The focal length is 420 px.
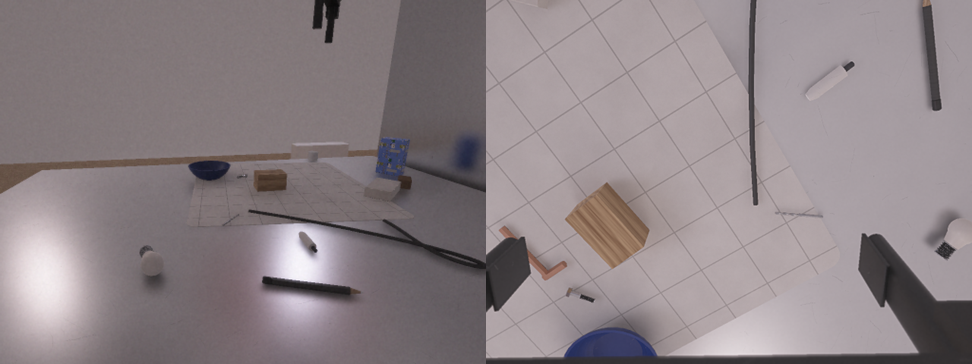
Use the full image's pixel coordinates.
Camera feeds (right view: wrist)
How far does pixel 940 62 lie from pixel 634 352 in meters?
0.455

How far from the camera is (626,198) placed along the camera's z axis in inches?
17.04

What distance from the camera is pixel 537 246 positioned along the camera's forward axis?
44.6 centimetres

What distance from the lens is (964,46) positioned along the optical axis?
0.398 m

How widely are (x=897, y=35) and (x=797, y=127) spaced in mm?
126

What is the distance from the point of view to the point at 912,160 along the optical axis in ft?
1.418

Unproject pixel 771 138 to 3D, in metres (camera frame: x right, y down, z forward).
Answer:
(0.043, -0.044, 0.418)

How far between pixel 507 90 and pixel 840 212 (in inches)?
13.97

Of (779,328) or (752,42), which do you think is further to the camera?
(779,328)

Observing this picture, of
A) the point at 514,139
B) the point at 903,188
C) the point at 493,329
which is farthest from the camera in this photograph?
the point at 493,329

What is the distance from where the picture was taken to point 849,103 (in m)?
0.411

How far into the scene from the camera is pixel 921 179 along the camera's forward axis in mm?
439

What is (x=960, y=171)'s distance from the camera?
438 mm

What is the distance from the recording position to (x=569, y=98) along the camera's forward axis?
39.9cm

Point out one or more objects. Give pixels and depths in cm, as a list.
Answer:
- pencil (932, 55): 39.2 cm
- plug (829, 81): 39.2 cm
- hex key (535, 261): 44.6 cm
- block (608, 226): 40.0 cm
- bolt (578, 295): 45.9 cm
- bulb (955, 238): 43.8 cm

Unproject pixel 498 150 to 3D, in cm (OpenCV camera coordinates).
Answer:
(-22.8, -3.1, 41.3)

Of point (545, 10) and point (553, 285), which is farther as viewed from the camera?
point (553, 285)

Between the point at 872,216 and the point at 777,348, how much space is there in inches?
7.72
